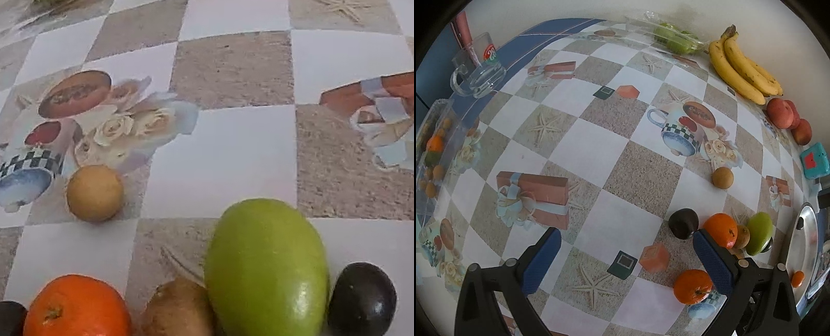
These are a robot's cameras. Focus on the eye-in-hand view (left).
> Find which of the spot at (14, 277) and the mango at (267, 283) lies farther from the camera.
spot at (14, 277)
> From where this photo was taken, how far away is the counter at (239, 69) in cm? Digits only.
21.1
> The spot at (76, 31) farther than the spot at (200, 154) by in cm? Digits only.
10.9
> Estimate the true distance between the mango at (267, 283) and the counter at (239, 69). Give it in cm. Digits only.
13.6
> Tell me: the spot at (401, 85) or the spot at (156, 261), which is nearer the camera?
spot at (156, 261)
